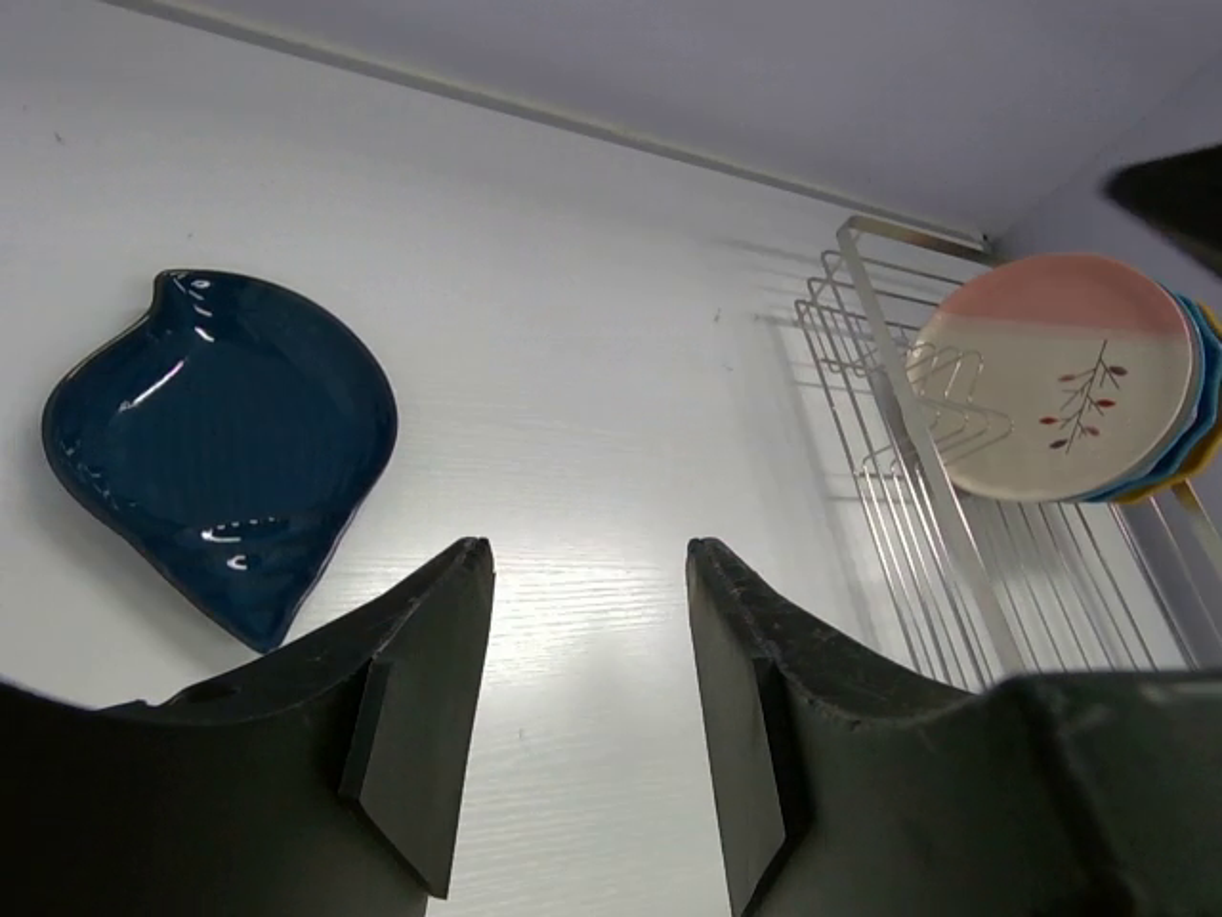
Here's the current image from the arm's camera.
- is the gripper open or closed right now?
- Open, nothing between the fingers
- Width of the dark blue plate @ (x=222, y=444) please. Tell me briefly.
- The dark blue plate @ (x=222, y=444) measures 14.5 cm across.
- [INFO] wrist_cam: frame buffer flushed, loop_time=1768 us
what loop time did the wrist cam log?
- The logged loop time was 1768 us.
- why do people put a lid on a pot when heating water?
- The lid traps heat and steam, so the water boils faster.
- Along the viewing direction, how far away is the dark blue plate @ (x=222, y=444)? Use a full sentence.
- The scene depth at the dark blue plate @ (x=222, y=444) is 37.6 cm.
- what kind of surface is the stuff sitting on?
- A white tabletop
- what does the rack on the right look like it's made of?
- Metal wire
